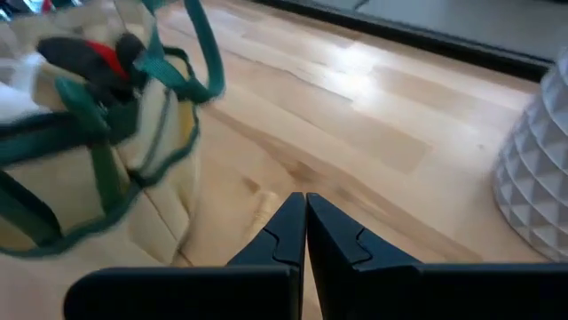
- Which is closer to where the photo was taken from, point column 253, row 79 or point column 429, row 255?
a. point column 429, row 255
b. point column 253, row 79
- a
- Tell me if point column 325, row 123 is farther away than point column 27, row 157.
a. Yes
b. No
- a
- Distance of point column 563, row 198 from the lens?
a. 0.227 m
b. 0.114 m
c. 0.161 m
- c
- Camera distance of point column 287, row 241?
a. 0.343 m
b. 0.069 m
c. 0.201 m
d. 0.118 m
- b
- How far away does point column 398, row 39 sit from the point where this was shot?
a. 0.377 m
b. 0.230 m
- a
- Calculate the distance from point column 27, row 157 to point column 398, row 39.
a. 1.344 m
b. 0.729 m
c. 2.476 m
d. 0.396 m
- d
